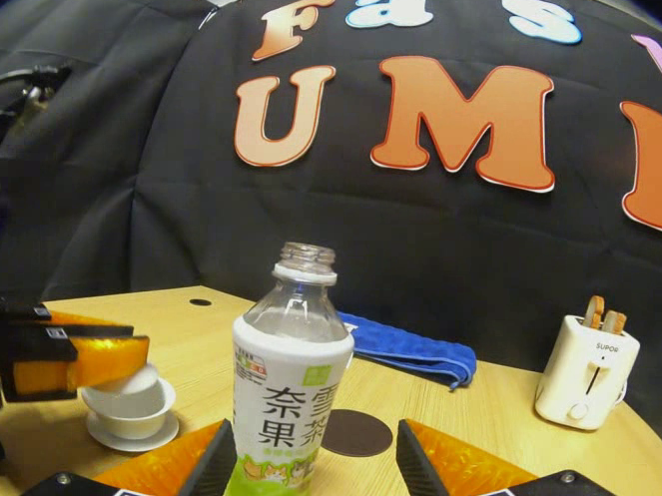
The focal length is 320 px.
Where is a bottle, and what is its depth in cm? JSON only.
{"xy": [292, 338], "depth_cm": 12.8}
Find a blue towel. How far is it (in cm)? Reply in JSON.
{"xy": [419, 353], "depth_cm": 47.8}
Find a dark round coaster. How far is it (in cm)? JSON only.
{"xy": [357, 433], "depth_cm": 30.5}
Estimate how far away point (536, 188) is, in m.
0.42
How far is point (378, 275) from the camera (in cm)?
59.5
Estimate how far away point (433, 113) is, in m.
0.48
